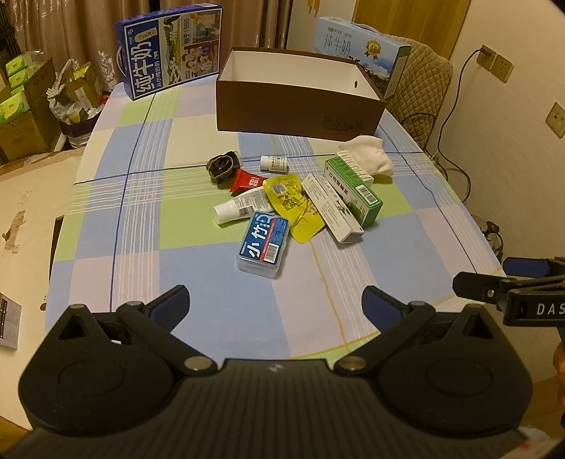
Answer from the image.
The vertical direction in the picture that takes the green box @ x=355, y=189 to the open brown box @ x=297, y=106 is up.
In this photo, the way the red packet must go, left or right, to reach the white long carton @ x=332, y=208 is right.
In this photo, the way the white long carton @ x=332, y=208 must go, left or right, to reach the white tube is left.
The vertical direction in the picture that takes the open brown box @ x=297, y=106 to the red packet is down.
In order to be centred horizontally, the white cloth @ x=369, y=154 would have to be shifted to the left.
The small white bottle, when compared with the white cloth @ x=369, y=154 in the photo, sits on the left.
